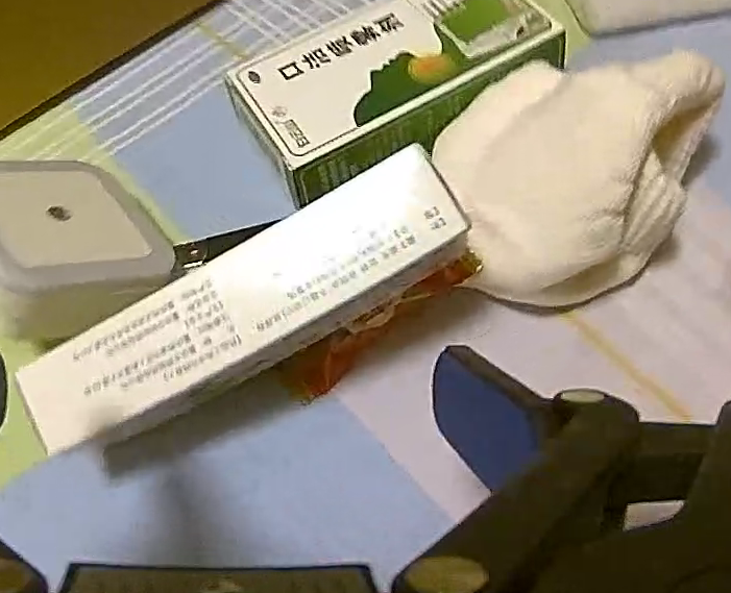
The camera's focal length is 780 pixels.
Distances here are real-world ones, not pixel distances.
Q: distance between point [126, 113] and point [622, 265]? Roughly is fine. 8 in
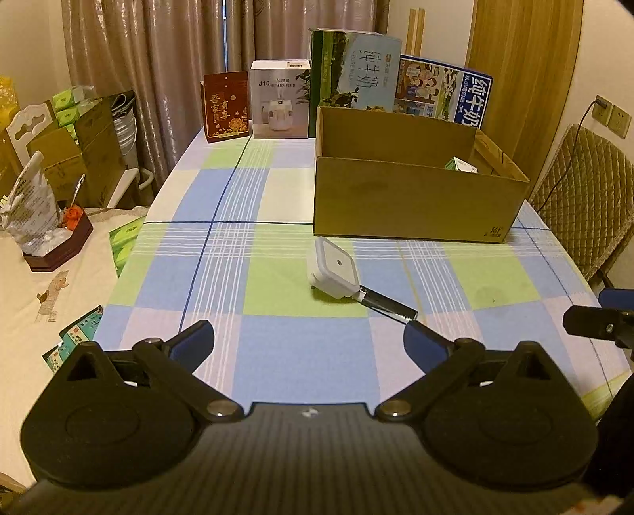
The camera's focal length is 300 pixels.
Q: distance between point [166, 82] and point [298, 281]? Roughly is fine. 60 in
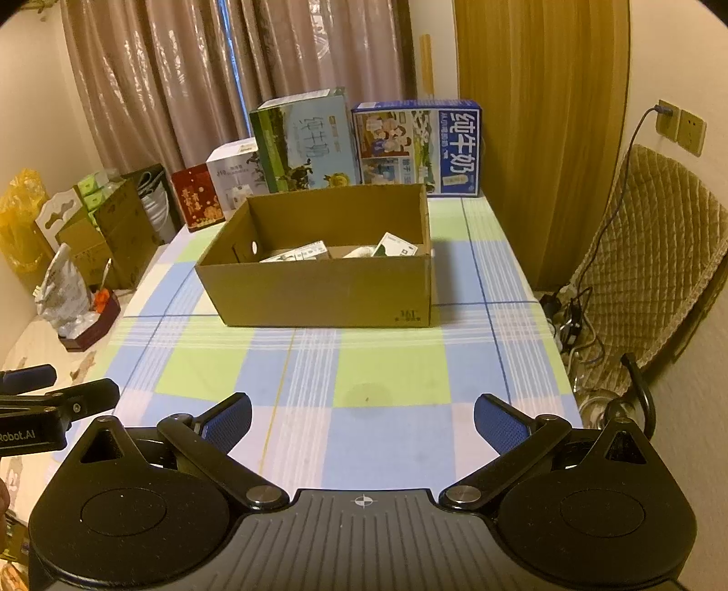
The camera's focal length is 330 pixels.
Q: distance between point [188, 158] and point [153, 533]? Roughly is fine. 76 in
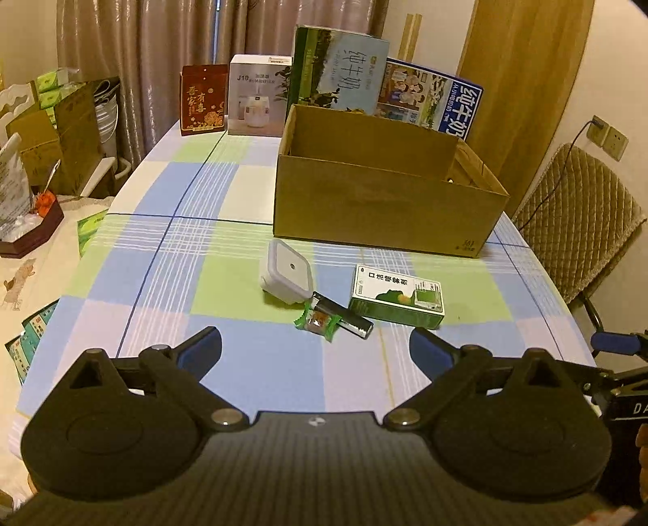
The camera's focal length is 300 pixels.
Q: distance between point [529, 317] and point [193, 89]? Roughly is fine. 31 in
